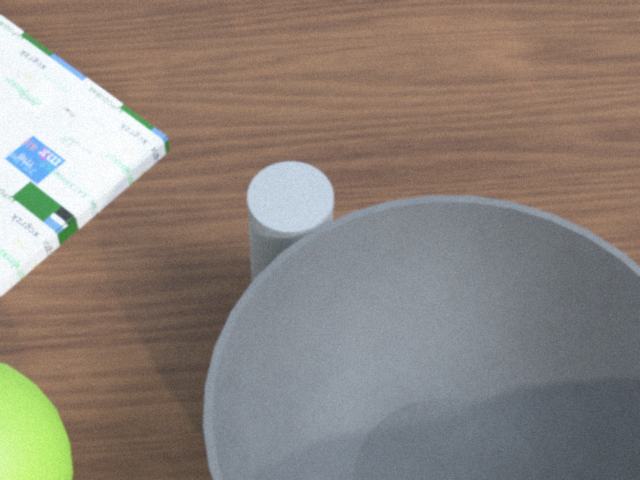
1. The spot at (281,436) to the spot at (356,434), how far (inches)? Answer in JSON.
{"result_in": 1.3}
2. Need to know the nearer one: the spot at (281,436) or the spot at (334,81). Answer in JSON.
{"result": "spot at (281,436)"}
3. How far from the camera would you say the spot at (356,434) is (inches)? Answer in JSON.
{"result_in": 21.3}
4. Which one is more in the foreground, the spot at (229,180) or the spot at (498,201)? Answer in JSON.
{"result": "spot at (498,201)"}
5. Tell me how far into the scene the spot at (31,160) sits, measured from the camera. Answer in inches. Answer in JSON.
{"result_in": 23.7}
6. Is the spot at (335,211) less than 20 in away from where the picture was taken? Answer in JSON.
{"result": false}
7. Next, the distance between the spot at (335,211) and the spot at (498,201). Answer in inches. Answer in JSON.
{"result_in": 3.8}
